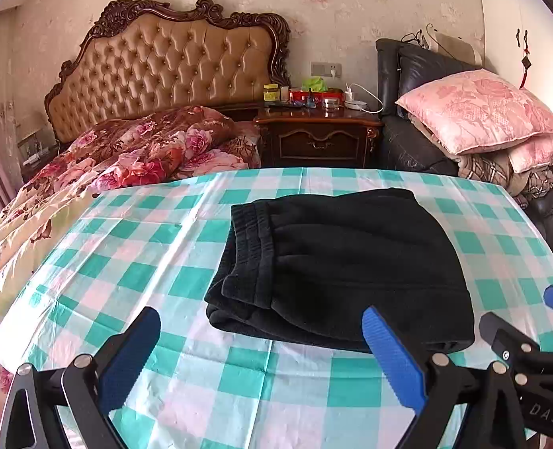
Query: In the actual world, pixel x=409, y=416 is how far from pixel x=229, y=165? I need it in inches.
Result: 36.6 inches.
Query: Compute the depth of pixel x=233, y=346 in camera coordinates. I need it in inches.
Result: 9.8 inches.
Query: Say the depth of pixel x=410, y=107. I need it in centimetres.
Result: 83.1 centimetres.
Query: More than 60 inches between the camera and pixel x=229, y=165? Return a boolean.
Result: False
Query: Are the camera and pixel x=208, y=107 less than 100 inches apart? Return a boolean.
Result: True
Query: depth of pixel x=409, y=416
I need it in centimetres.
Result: 16.2 centimetres.
